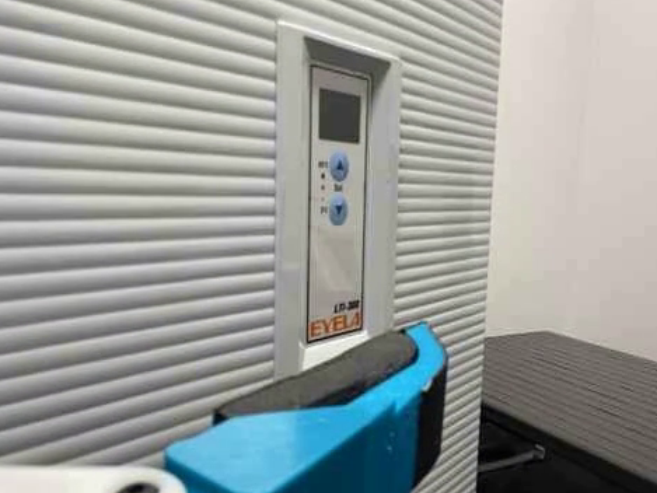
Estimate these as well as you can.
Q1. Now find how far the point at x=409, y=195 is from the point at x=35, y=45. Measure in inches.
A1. Approximately 7.4 inches.

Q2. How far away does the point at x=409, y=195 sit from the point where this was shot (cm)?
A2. 31.7 centimetres from the camera.

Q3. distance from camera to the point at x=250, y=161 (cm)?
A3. Roughly 23.4 centimetres.

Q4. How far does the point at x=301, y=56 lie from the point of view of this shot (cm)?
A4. 25.0 centimetres from the camera.

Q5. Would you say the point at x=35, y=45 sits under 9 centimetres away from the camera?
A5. No.

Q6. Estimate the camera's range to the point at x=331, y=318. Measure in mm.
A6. Estimated at 279 millimetres.

